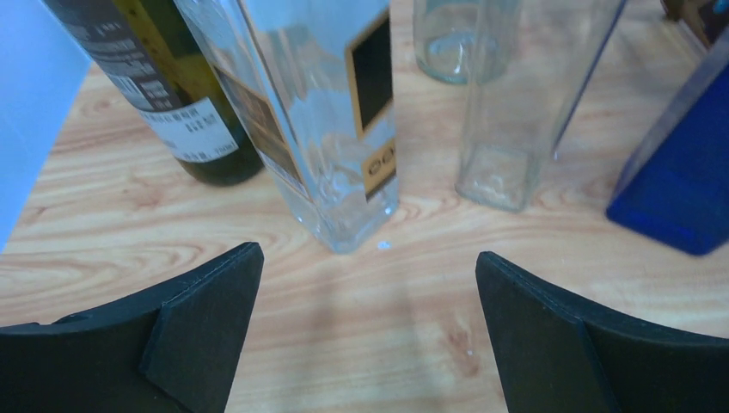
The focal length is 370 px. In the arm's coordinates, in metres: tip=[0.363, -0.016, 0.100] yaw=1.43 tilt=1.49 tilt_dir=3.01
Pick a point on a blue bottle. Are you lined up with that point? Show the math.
Blue bottle: at (669, 204)
Where the gripper would land, going straight down: (387, 326)
Offset right in the image ≈ 0.162 m
Offset up in the image ≈ 0.054 m
Image right, in the arm's axes = (cos(yaw), sin(yaw)) = (cos(1.43), sin(1.43)) = (0.140, 0.990)
Image up, in the arm's axes = (-sin(yaw), cos(yaw)) = (-0.990, 0.140)
Move = offset right × image right + offset up × image up = 0.162 × (0.140, 0.990) + 0.054 × (-0.990, 0.140) = (-0.031, 0.168) m
Goal = tip + move = (0.363, -0.016) + (-0.031, 0.168) = (0.332, 0.152) m
Distance to move = √((-0.031)² + 0.168²) = 0.171 m
Lined up (within 0.02 m)? 0.171 ≥ 0.02, so no
